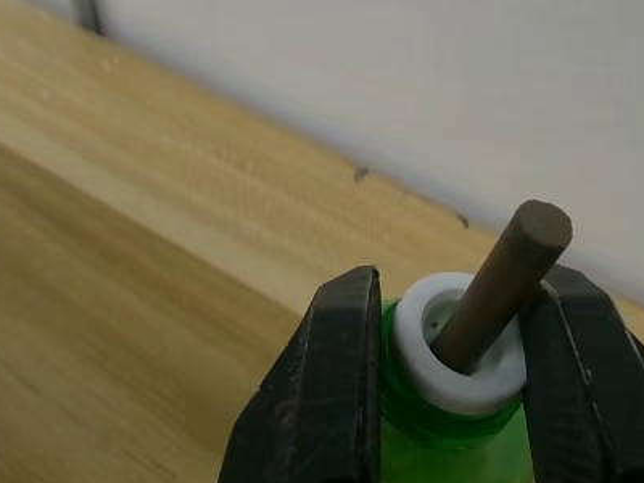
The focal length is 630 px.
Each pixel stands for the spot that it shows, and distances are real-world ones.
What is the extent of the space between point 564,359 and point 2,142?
188 mm

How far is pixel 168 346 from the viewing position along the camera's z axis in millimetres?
164

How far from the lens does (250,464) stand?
6.6 cm

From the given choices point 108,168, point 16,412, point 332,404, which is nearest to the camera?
point 332,404

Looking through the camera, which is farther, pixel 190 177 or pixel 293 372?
pixel 190 177

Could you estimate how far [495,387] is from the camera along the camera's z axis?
82 mm

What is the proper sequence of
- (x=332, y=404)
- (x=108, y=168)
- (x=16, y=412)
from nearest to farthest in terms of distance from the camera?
(x=332, y=404) < (x=16, y=412) < (x=108, y=168)

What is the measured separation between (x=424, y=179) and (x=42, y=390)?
4.83 inches

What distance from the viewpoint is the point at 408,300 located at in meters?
0.088

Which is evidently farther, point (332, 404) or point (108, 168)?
point (108, 168)

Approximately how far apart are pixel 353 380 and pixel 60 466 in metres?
0.098

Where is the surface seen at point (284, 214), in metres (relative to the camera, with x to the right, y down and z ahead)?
(-0.011, -0.008, 0.196)

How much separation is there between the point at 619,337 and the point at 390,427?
37 mm

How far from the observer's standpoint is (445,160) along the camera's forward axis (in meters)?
0.194

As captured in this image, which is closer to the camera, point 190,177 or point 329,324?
point 329,324

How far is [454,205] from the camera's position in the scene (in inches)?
8.01

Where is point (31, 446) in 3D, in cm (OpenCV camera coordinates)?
(-6.2, 4.4, 14.3)

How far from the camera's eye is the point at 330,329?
0.255ft

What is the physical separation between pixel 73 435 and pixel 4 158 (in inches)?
3.74

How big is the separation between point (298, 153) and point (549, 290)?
0.146 metres

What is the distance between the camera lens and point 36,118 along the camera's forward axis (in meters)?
0.212

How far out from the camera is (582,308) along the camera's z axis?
0.244 feet

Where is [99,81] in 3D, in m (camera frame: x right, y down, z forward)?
(-0.077, -0.056, 0.226)
